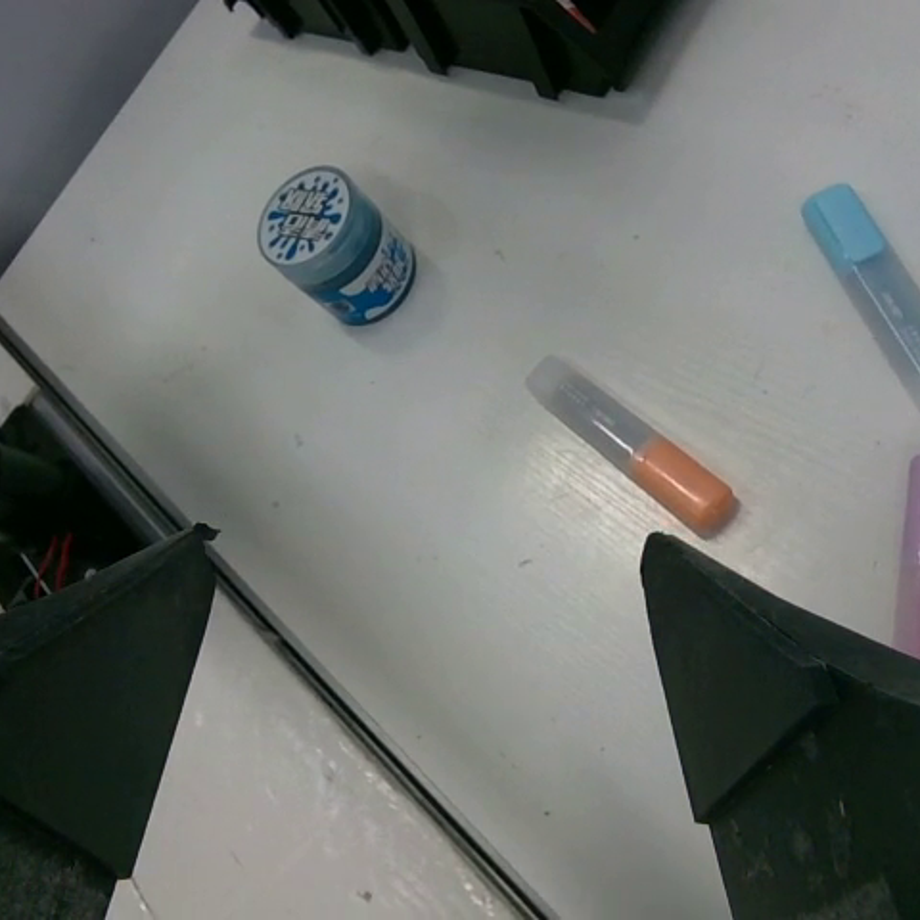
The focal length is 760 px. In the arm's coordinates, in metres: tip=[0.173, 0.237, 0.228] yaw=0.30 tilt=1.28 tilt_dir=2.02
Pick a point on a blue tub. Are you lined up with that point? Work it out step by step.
Blue tub: pixel (336, 244)
Spot straight below the gripper: (661, 661)
Gap right in the image ≈ -0.132 m
Gap up in the image ≈ 0.210 m
Image right, in the arm's axes = (cos(yaw), sin(yaw)) = (cos(0.30), sin(0.30)) = (0.955, 0.296)
Image up, in the arm's axes = (-sin(yaw), cos(yaw)) = (-0.296, 0.955)
Move = gap right * image right + gap up * image up = -0.132 * (0.955, 0.296) + 0.210 * (-0.296, 0.955) = (-0.188, 0.161) m
Target = tip + move = (0.173, 0.237) + (-0.188, 0.161) = (-0.015, 0.398) m
Length of the move = sqrt((-0.188)^2 + 0.161^2) = 0.248 m
Lined up (within 0.02 m)? 0.248 >= 0.02, so no
